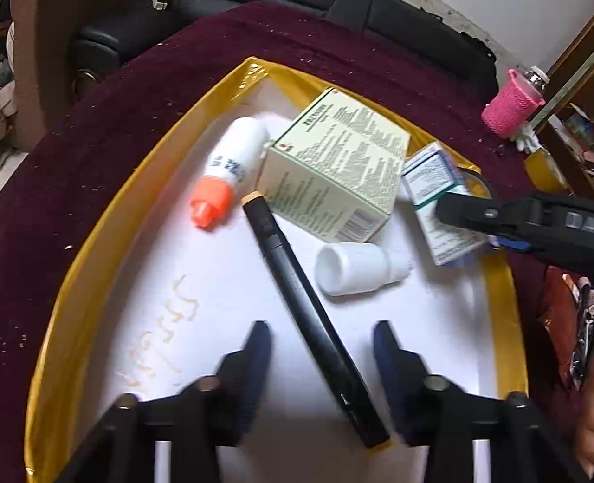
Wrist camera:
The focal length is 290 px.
Operator: Depth reading at pixel (311, 113)? Tell me briefly.
Robot: About 0.159 m.
Operator: Does pixel (101, 177) lie beyond 0.2 m of the camera? Answer yes or no.
Robot: No
Operator: Pixel (217, 336) is how far from the camera? Tell me briefly.
Robot: Roughly 0.119 m.
Operator: Estimate depth: pixel (546, 312). Tell me briefly.
Robot: It's roughly 0.197 m from the lens.
